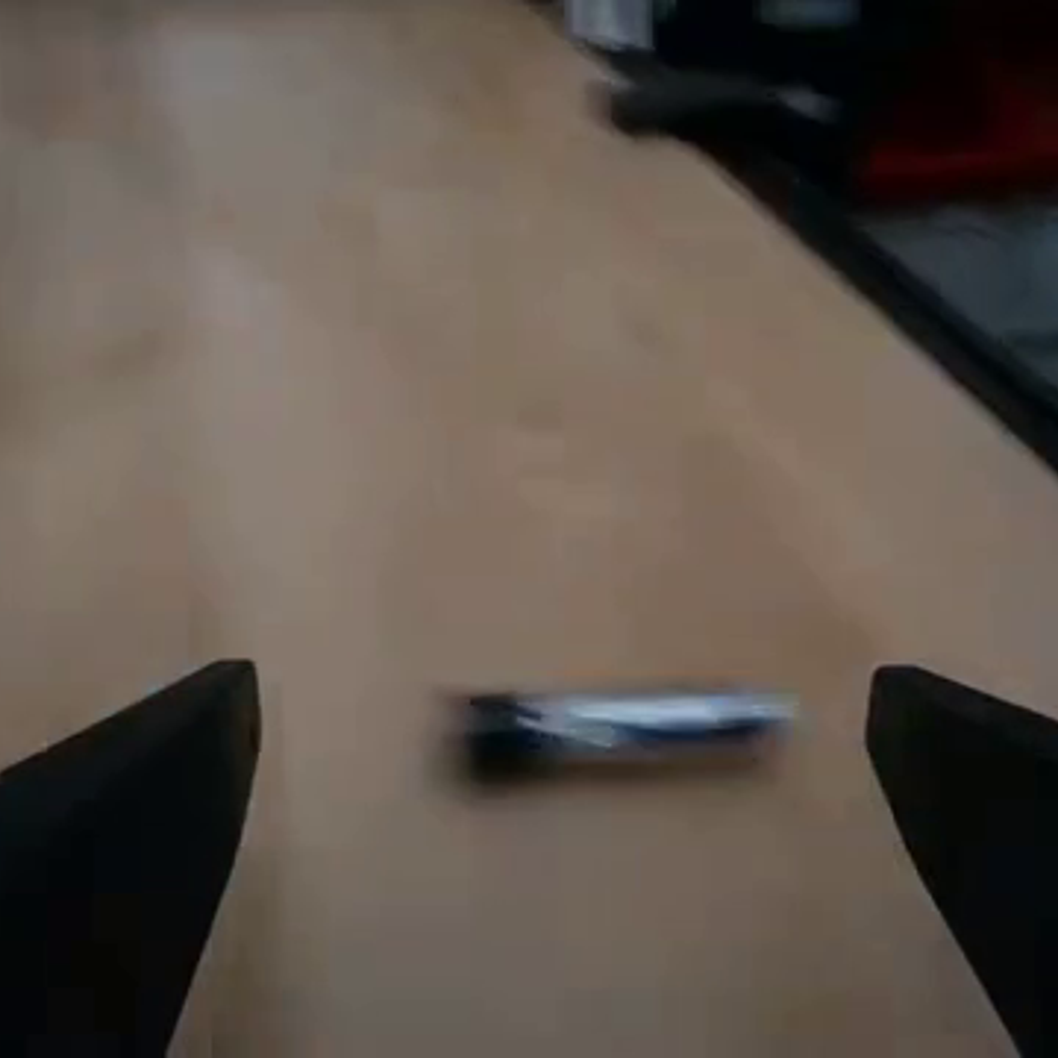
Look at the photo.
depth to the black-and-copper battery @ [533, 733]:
12.7cm
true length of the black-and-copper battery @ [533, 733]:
4.5cm
